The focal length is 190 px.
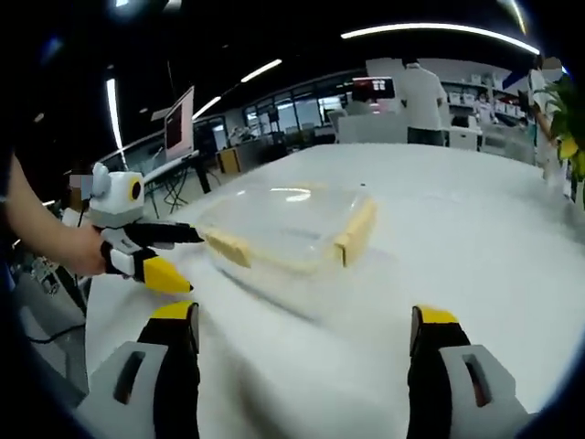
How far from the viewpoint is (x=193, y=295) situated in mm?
192

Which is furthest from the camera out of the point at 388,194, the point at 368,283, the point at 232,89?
the point at 232,89

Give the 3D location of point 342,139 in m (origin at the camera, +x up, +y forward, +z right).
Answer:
(0.555, 1.193, 0.285)

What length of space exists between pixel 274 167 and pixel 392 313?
0.67 meters

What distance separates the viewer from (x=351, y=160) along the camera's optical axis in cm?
58.5

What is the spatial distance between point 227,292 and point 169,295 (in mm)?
89

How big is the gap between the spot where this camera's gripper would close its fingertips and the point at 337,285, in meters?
0.05

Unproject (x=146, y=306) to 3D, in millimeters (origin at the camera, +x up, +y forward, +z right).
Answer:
(-112, 178, -203)

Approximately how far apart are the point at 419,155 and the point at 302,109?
17.402 ft

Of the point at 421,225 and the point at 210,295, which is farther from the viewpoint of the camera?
the point at 421,225

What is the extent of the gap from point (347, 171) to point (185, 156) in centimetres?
51.1

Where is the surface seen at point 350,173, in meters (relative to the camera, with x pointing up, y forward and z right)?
(0.124, 0.467, 0.128)

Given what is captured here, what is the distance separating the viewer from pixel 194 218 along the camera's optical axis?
42.3cm

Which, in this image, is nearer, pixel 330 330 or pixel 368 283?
pixel 330 330

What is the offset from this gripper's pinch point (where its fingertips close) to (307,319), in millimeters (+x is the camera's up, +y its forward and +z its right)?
(-26, 20, -5)

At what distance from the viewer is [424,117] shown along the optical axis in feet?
5.24

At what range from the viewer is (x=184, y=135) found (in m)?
0.56

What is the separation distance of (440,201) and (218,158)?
217.93 inches

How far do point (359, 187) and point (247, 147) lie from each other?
4984 millimetres

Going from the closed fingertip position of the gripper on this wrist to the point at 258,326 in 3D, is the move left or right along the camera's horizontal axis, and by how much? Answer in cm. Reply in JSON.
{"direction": "left", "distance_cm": 4.7}

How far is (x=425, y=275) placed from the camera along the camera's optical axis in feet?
0.50

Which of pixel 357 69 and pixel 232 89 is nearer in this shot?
pixel 357 69

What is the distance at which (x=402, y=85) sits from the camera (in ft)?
5.36

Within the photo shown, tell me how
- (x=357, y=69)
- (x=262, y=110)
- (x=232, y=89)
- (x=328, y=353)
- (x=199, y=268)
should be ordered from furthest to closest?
1. (x=262, y=110)
2. (x=232, y=89)
3. (x=357, y=69)
4. (x=199, y=268)
5. (x=328, y=353)

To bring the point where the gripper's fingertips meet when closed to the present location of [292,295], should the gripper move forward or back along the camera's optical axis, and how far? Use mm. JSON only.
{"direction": "forward", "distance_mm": 47}

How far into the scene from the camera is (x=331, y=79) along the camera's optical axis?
14.090 ft

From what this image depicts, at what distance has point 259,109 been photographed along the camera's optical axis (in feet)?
17.14
